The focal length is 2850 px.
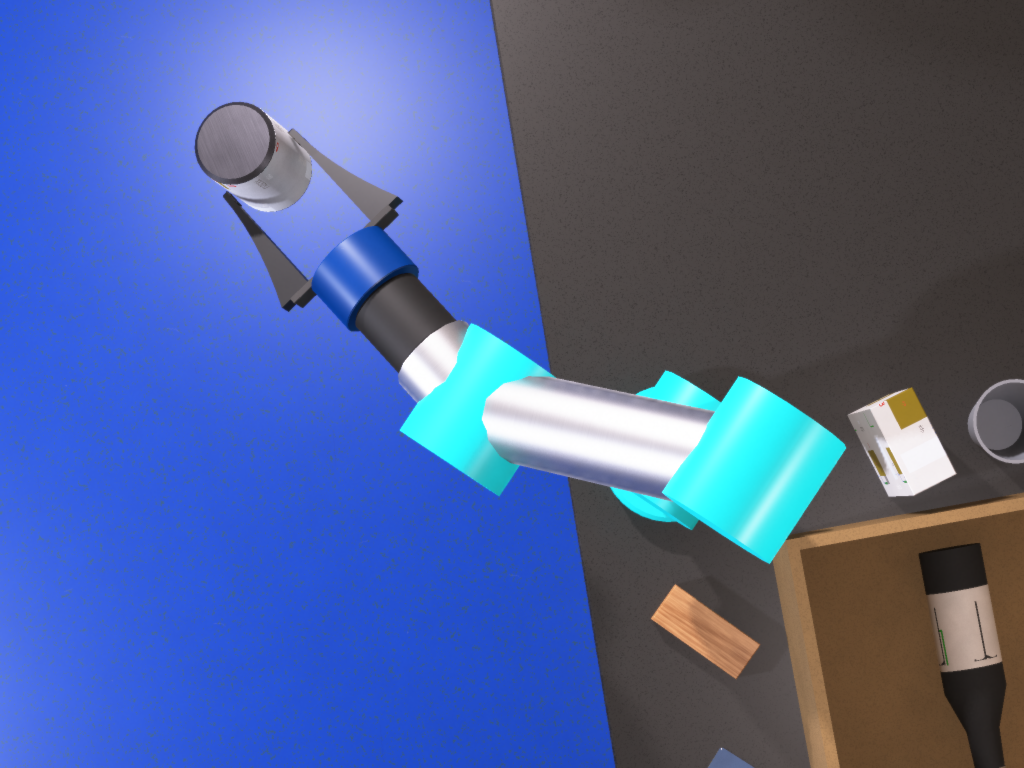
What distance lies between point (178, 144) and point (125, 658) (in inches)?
26.54

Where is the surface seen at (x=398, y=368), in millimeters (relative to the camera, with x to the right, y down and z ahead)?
(-97, -13, 2430)

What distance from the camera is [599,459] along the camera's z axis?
7.522 ft

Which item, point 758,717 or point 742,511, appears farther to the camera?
point 758,717

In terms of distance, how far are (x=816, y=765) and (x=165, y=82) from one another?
4.846ft

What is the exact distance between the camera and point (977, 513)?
261.0 centimetres

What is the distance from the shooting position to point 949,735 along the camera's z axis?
276.7cm

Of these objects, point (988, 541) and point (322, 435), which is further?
point (322, 435)

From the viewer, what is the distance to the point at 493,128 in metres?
3.73

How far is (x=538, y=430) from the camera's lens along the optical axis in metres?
2.33

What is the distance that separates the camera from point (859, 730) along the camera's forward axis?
9.077 feet

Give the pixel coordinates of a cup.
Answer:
(1000,421)

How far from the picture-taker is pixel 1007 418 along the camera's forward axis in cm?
278.0

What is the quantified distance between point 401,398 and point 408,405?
13 millimetres

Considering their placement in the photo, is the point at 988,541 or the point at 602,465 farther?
the point at 988,541

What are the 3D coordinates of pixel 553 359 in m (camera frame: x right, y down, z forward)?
(0.041, -0.024, 2.785)

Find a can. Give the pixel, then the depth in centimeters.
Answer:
(252,157), 245.5 centimeters

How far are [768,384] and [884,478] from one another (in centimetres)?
14.7

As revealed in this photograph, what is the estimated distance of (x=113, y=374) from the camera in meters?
3.71
